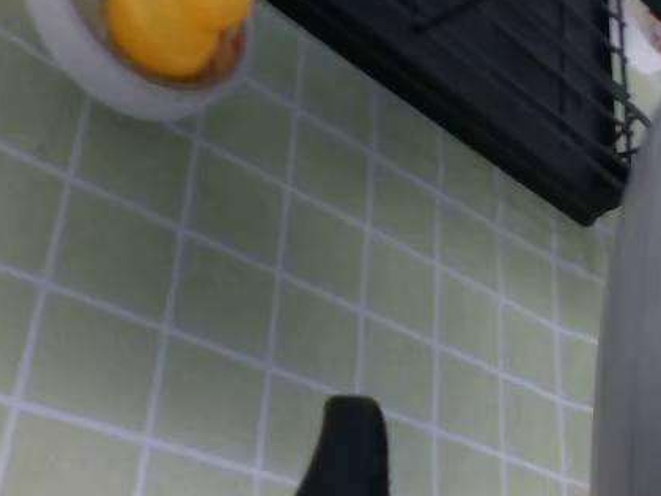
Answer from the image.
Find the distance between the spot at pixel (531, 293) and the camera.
54 cm
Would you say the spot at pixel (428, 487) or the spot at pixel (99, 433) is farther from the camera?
the spot at pixel (428, 487)
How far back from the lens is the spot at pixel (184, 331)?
36 cm
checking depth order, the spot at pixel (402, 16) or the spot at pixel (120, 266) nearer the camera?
the spot at pixel (120, 266)
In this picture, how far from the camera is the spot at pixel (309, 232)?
43 cm
